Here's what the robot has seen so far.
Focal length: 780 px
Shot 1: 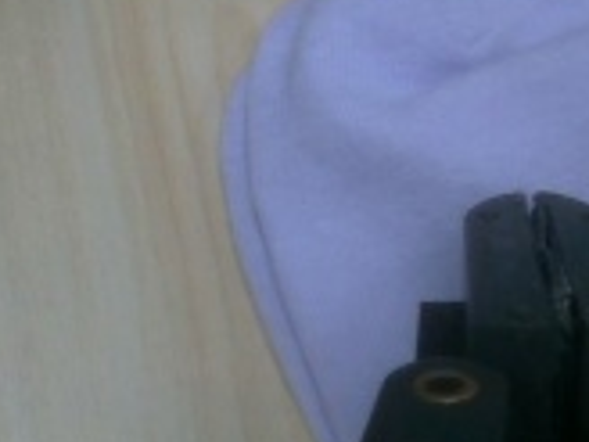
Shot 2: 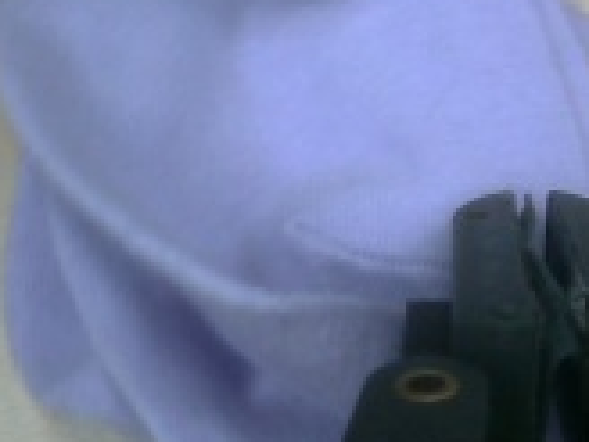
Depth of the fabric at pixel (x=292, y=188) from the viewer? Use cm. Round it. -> 11cm
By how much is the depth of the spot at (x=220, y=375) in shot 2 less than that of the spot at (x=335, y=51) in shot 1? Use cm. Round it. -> 3cm
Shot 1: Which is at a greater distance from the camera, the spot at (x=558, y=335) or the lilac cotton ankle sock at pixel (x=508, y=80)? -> the lilac cotton ankle sock at pixel (x=508, y=80)
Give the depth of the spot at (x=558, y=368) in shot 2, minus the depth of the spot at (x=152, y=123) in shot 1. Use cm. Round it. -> -6cm
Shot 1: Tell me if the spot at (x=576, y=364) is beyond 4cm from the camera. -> yes
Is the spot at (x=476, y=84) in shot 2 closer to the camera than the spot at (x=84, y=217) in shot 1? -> yes
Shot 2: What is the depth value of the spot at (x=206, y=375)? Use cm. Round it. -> 10cm
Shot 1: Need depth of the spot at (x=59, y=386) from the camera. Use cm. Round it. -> 12cm
